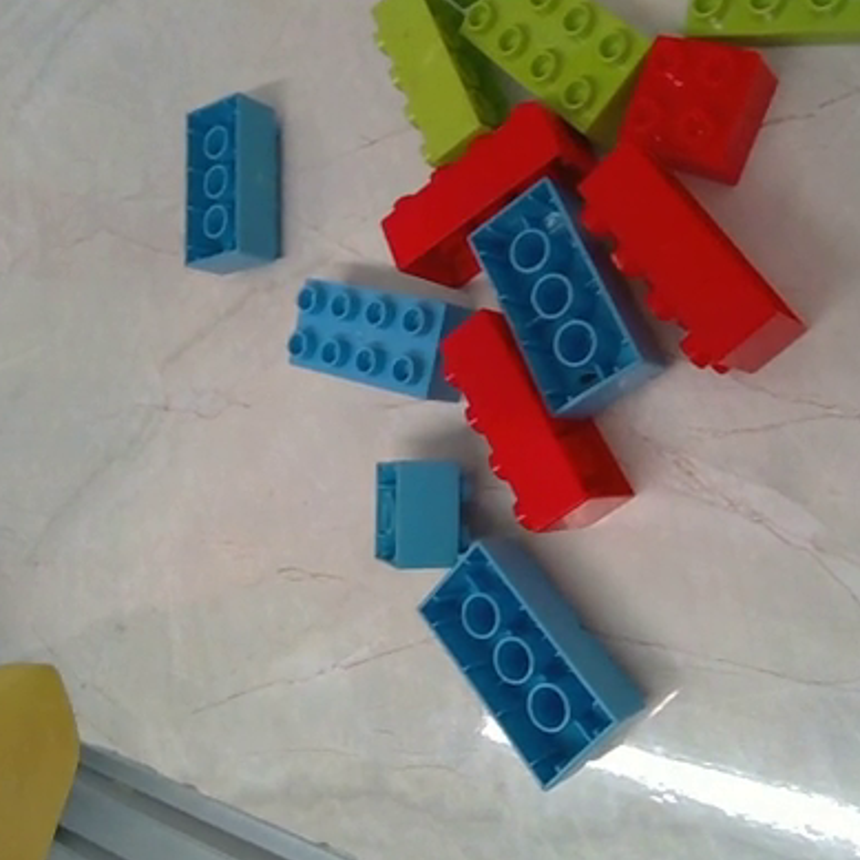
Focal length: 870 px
Vertical direction in the photo, the small blue plastic brick at 538,670 to the red studded plastic brick at 558,463: up.
In image coordinates, the small blue plastic brick at 538,670 lies on the following side of the gripper: right.
From the red studded plastic brick at 558,463, the jaws are off to the left as seen in the photo.
